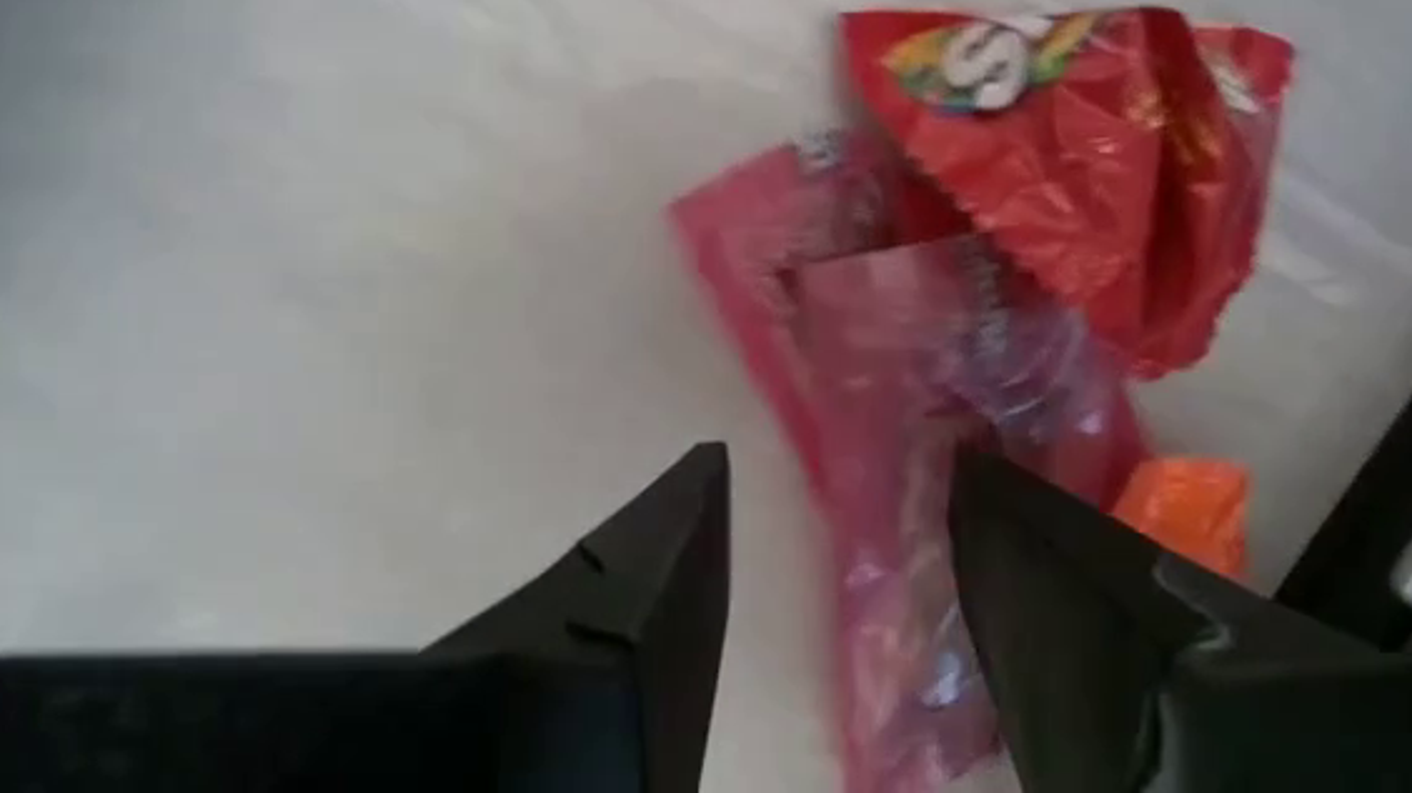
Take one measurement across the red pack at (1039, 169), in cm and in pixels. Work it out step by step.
True size ≈ 5.9 cm
Edges: (895, 142), (1261, 212)
Apparent size = sqrt((1261 - 895)^2 + (212 - 142)^2) = 373 px
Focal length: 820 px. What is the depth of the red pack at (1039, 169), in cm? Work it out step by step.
Distance = focal length * true size / apparent size = 820 * 5.9 / 373 = 13.0 cm
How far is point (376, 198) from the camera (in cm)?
13.4
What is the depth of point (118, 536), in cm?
14.1
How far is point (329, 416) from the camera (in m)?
0.141
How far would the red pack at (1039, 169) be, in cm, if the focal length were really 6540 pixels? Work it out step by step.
Distance = focal length * true size / apparent size = 6540 * 5.9 / 373 = 103.4 cm
